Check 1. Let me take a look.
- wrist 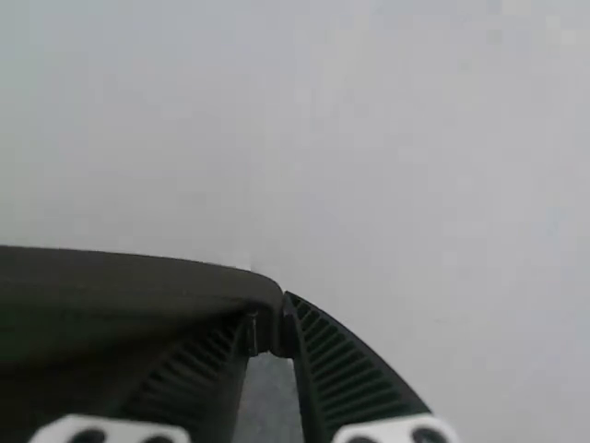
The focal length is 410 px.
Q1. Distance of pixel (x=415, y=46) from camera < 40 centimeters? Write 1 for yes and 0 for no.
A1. 1

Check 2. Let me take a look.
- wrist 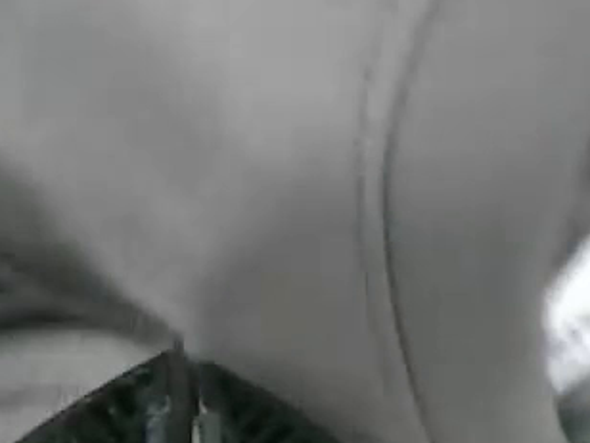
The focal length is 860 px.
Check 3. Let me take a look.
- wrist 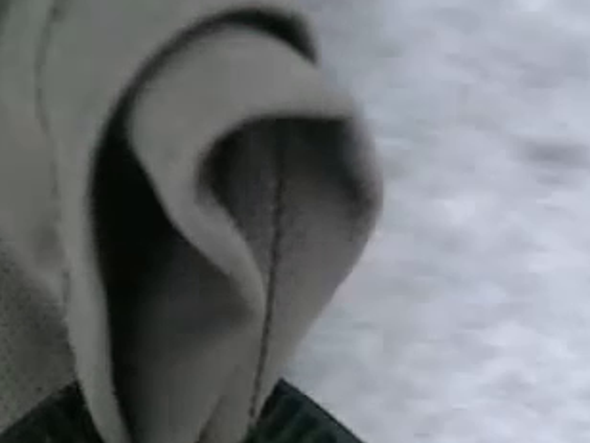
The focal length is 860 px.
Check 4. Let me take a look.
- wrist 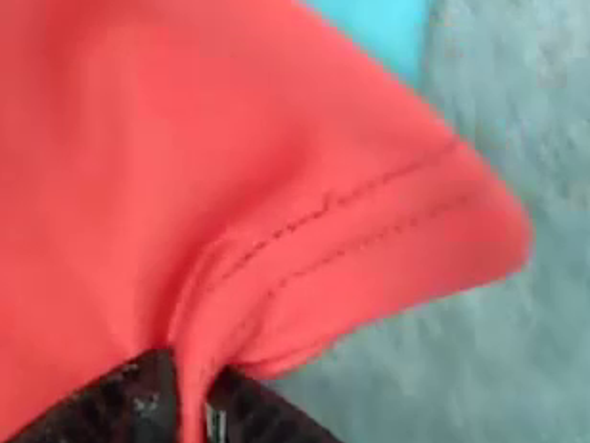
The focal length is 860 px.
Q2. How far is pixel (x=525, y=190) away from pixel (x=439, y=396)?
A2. about 3.4 centimeters

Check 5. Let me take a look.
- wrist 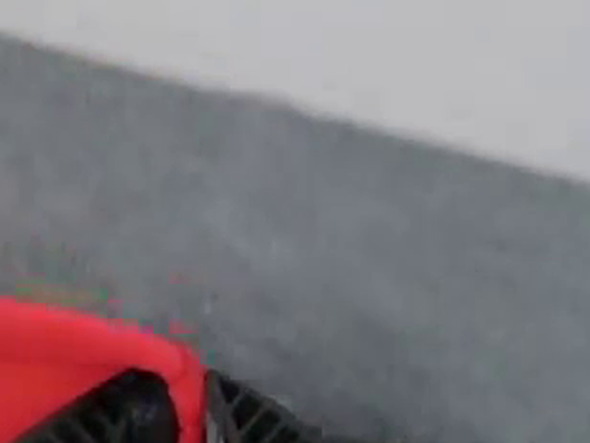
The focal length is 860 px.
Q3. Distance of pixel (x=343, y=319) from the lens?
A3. about 47.3 centimeters

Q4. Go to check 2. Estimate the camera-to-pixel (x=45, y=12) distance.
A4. about 11.2 centimeters

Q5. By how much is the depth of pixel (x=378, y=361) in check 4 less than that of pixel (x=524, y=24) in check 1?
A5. 13.3 centimeters

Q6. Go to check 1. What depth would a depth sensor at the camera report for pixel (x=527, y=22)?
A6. about 25.8 centimeters

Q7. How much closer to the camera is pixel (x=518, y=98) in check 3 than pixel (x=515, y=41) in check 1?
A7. 12.6 centimeters

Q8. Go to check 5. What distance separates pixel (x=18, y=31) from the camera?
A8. about 53.1 centimeters

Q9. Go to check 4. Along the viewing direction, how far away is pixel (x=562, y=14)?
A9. about 13.9 centimeters

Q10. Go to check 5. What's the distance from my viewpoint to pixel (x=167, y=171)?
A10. about 49.2 centimeters

